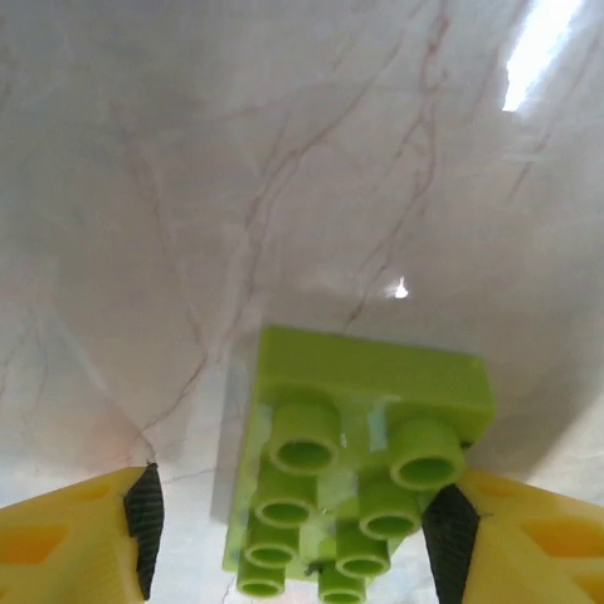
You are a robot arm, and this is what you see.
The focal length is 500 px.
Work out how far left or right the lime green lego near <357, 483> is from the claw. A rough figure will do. 1 cm to the right
